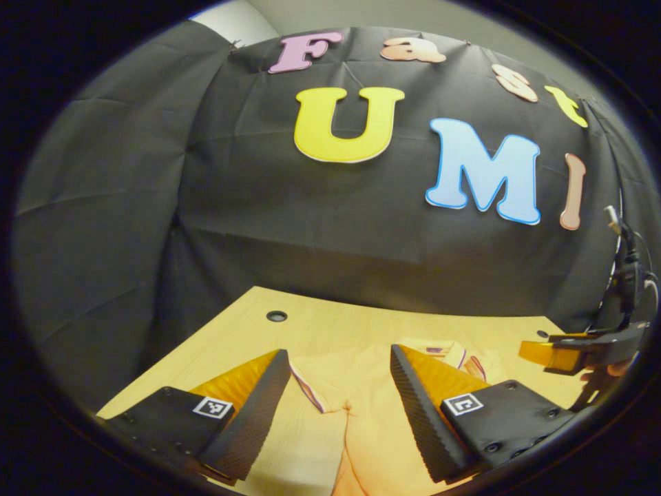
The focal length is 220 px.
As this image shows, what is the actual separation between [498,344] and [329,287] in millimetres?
581

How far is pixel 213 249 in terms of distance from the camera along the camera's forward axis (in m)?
0.76

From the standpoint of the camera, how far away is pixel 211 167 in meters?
0.72

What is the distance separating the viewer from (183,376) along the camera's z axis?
27.7 cm

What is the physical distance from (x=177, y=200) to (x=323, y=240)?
0.69m

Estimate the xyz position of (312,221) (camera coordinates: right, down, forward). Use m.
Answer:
(-0.056, -0.092, 0.670)

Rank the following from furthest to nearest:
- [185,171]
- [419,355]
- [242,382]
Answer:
[185,171] → [419,355] → [242,382]

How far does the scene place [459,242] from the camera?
1.896 ft

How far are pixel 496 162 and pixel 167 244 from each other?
1.29 m

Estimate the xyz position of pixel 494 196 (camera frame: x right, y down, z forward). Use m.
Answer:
(0.500, -0.184, 0.522)

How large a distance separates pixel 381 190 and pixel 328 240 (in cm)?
23.5

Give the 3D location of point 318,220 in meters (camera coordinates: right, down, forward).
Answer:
(-0.037, -0.094, 0.666)

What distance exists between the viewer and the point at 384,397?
1.013 feet

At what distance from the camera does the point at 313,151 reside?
2.083 feet

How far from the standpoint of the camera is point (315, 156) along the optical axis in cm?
63.7

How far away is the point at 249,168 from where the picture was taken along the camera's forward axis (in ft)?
2.25

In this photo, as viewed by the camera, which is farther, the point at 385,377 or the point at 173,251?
the point at 173,251

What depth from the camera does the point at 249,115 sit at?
0.66 meters

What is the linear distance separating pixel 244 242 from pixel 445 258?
66.1cm

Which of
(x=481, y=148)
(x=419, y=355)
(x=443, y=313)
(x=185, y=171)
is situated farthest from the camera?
(x=185, y=171)

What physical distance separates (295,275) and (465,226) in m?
0.56

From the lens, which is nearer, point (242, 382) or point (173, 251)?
point (242, 382)

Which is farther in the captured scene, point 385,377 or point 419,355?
point 385,377
